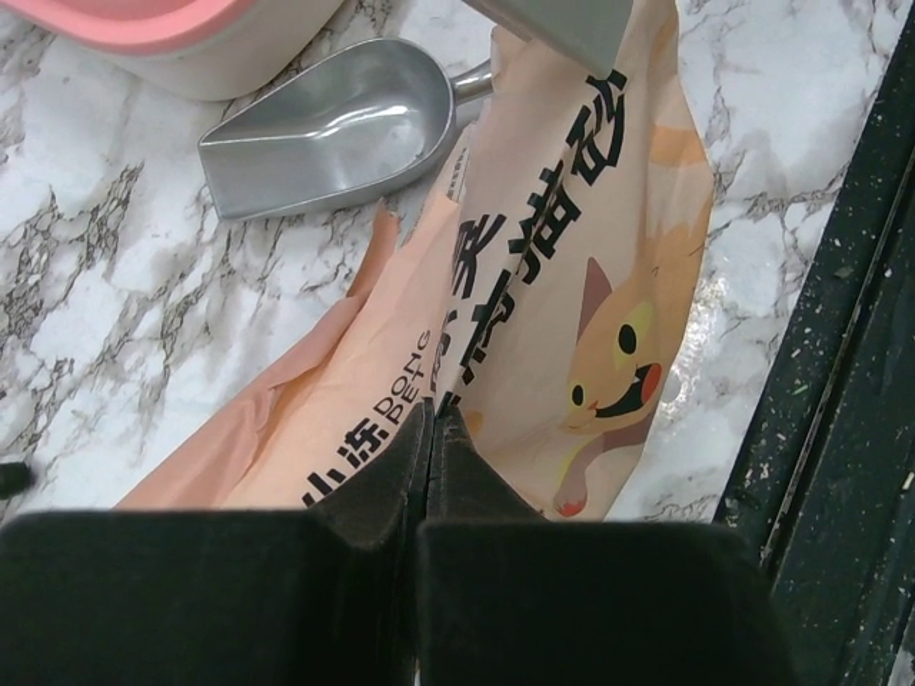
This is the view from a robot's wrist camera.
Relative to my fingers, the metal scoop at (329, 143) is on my left.
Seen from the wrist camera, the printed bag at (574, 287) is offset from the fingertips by 0.039 m to the right.
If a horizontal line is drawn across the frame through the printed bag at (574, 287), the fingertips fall below it.
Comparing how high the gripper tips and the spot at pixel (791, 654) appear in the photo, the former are higher.
